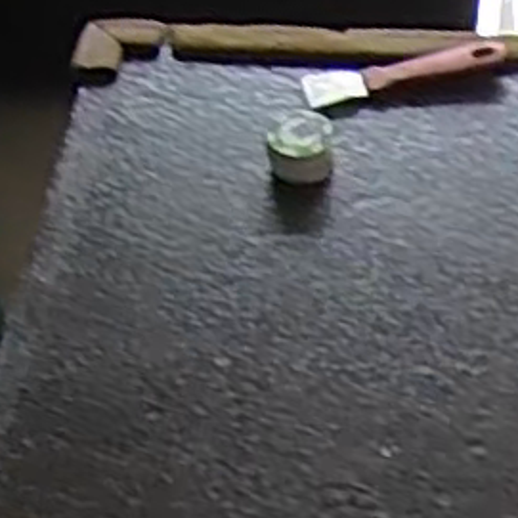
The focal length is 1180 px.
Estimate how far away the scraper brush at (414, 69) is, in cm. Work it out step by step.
Edges: (303, 94), (504, 43)
Real size parallel to the image plane: about 16.2 cm
Apparent size = sqrt((504 - 303)^2 + (94 - 43)^2) = 207 px
Depth = focal length * real size / apparent size = 1180 * 16.2 / 207 = 92.3 cm
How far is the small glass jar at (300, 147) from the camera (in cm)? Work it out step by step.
Edges: (299, 109), (299, 185)
Real size parallel to the image plane: about 5.4 cm
Apparent size = 185 - 109 = 76 px
Depth = focal length * real size / apparent size = 1180 * 5.4 / 76 = 83.8 cm
